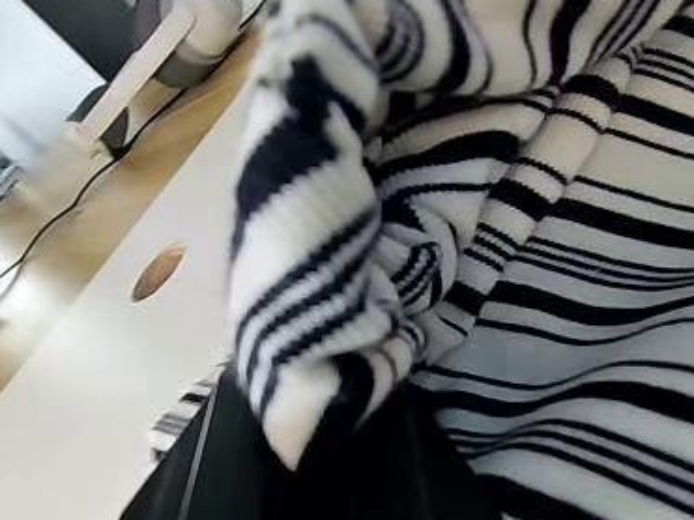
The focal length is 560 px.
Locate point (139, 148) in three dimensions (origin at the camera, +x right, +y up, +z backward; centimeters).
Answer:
(-26.2, 13.9, -72.5)

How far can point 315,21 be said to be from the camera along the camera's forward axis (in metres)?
0.075

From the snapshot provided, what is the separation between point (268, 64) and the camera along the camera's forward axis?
7.3 centimetres

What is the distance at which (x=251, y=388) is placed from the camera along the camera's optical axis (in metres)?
0.063

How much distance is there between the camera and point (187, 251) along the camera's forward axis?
351mm

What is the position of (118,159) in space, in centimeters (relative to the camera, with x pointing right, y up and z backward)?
(-30.4, 13.2, -76.3)

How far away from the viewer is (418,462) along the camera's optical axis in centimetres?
6.2

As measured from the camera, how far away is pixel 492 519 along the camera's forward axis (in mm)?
59

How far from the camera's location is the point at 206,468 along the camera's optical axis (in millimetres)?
58

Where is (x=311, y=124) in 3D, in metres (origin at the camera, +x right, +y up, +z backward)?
(-0.004, 0.016, -0.068)

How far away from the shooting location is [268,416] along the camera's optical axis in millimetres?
61

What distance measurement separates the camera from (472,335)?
101mm

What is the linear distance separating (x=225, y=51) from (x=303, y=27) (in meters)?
0.672
